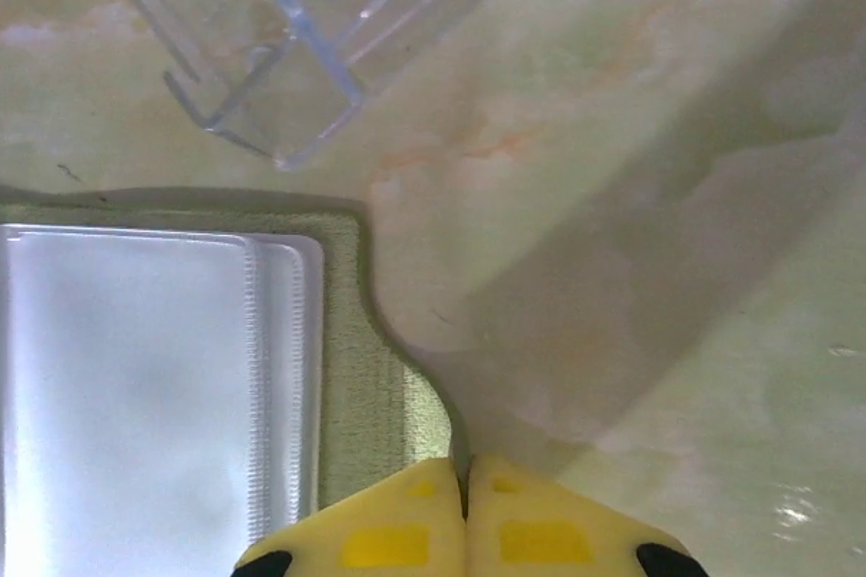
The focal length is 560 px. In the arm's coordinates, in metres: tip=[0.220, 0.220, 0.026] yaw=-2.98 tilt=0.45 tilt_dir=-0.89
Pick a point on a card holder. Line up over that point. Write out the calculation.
Card holder: at (372, 398)
Where the gripper would land: (482, 452)
Error right in the image ≈ -0.023 m
Error up in the image ≈ 0.010 m
Image right, in the arm's axes = (cos(yaw), sin(yaw)) = (cos(-2.98), sin(-2.98)) = (-0.987, -0.161)
Image up, in the arm's axes = (-sin(yaw), cos(yaw)) = (0.161, -0.987)
Move = error right × image right + error up × image up = -0.023 × (-0.987, -0.161) + 0.010 × (0.161, -0.987) = (0.024, -0.006) m
New position = tip + move = (0.220, 0.220) + (0.024, -0.006) = (0.244, 0.214) m
Distance to move = √(0.024² + (-0.006)²) = 0.025 m
Lined up to begin with (within 0.02 m)? 0.025 ≥ 0.02, so no
